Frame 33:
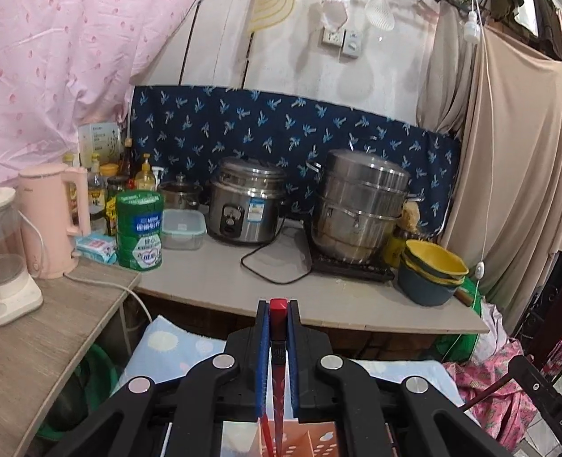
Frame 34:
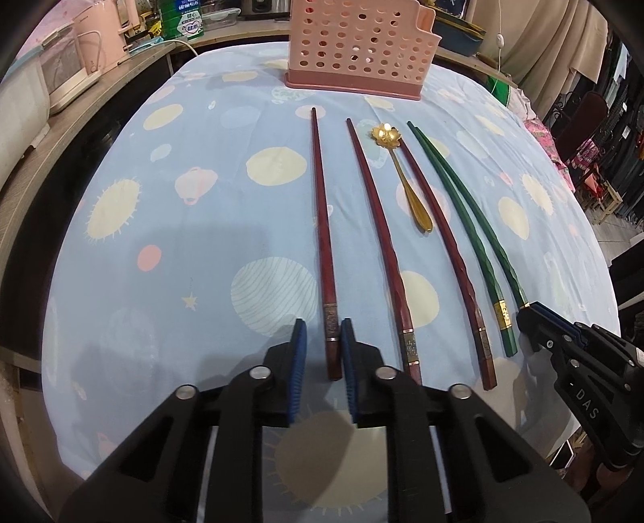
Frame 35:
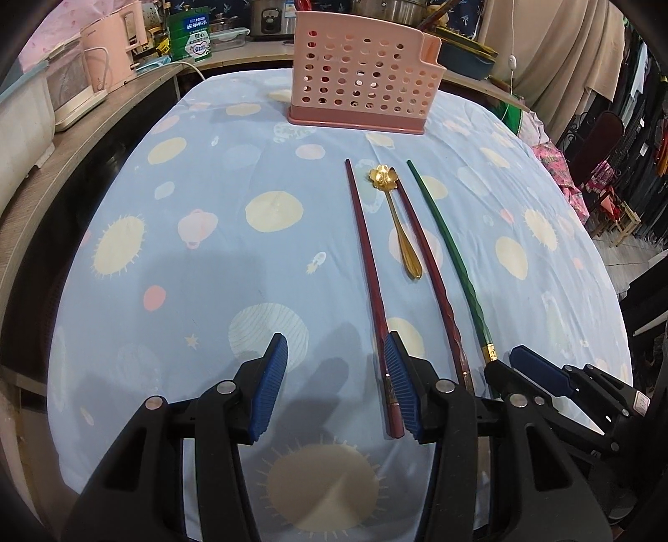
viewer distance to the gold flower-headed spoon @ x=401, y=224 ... 20.5 cm
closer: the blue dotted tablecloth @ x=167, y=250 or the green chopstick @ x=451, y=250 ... The blue dotted tablecloth
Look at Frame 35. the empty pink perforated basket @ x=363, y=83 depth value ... 23.4 cm
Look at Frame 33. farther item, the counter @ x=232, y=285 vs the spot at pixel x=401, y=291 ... The spot at pixel x=401, y=291
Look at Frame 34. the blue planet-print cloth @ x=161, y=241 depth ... 13.9 cm
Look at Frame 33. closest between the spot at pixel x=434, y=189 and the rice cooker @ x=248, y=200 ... The rice cooker @ x=248, y=200
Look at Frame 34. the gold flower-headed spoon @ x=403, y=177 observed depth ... 18.4 cm
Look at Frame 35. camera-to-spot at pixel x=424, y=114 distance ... 28.0 cm
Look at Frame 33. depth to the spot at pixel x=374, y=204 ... 75.0 cm
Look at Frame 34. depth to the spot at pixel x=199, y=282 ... 13.1 cm
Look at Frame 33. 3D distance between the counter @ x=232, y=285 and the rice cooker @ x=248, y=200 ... 27.6 cm
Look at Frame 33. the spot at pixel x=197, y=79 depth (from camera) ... 103.9 cm
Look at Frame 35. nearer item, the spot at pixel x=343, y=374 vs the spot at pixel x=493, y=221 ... The spot at pixel x=343, y=374
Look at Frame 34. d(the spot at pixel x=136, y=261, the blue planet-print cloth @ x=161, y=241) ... 2.3 cm
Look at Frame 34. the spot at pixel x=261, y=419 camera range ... 6.3 cm
